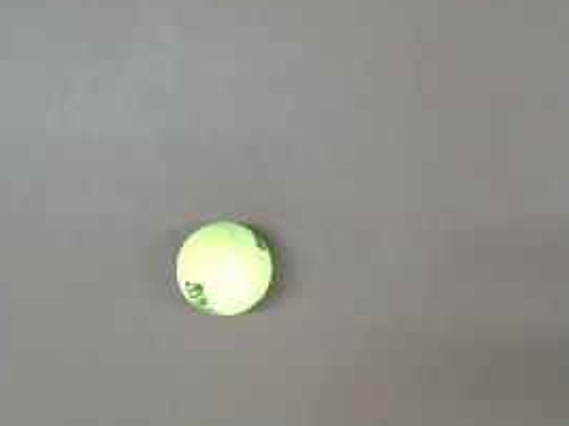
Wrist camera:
Check: point 567,201 nearer than 100 centimeters to camera? Write 1 for yes and 0 for no. 1
distance camera point 267,73
A rough figure will do. 63 centimeters
Can you estimate how far point 497,358 is from point 62,128? A rough figure will do. 38 centimeters
